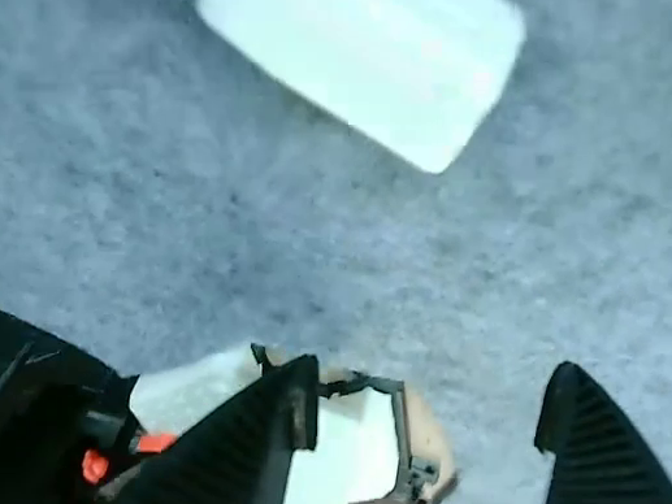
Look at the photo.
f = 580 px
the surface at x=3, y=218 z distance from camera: 0.17 m
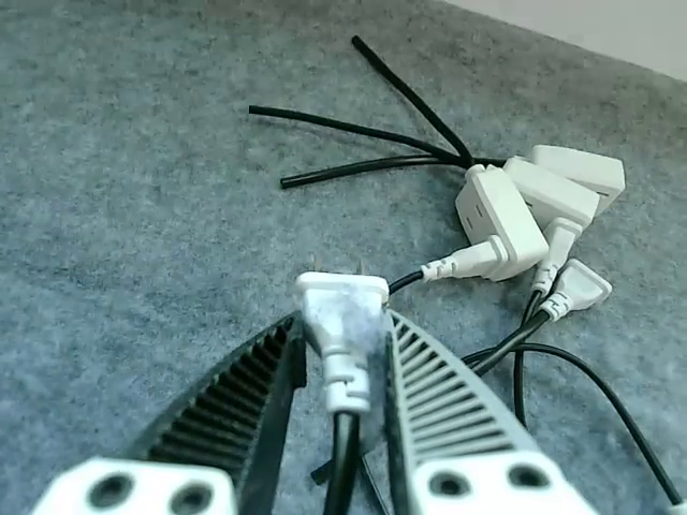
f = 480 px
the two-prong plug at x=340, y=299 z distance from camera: 0.12 m
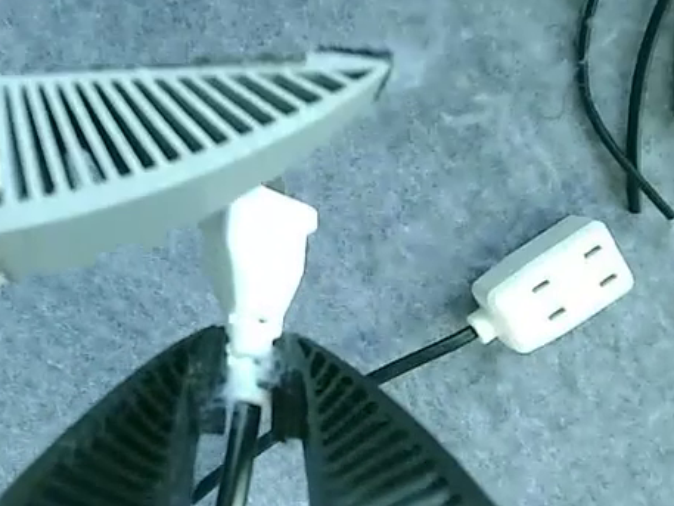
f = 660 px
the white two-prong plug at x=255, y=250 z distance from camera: 0.12 m
